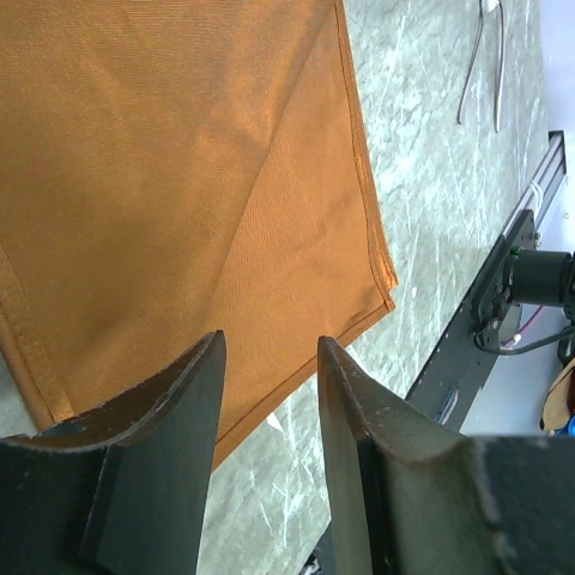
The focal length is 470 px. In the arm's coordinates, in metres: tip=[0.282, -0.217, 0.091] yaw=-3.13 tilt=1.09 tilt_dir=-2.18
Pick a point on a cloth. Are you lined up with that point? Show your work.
Cloth: at (141, 174)
Going straight down, the gripper lands at: (145, 322)
Gap right in the picture ≈ 0.000 m
Gap up in the picture ≈ 0.062 m
Picture right, in the arm's axes = (cos(yaw), sin(yaw)) = (cos(-3.13), sin(-3.13)) = (-1.000, -0.012)
Picture up, in the arm's axes = (-sin(yaw), cos(yaw)) = (0.012, -1.000)
Move = gap right * picture right + gap up * picture up = 0.000 * (-1.000, -0.012) + 0.062 * (0.012, -1.000) = (0.001, -0.062) m
New position = tip + move = (0.282, -0.217) + (0.001, -0.062) = (0.283, -0.279) m
Length of the move = sqrt(0.001^2 + (-0.062)^2) = 0.062 m
Lined up (within 0.02 m)? 0.062 >= 0.02, so no
